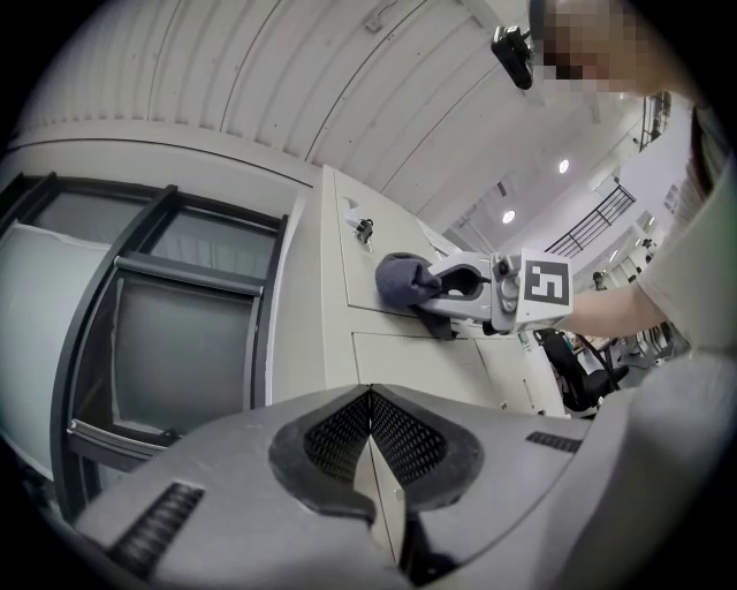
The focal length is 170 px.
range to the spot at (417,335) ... 231 mm
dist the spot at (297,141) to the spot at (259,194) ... 518 mm
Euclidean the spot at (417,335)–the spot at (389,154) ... 1623 mm
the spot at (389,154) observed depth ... 1248 mm
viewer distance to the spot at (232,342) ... 711 mm
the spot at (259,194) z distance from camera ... 1047 mm
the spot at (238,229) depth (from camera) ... 1102 mm
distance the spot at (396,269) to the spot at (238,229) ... 1445 mm
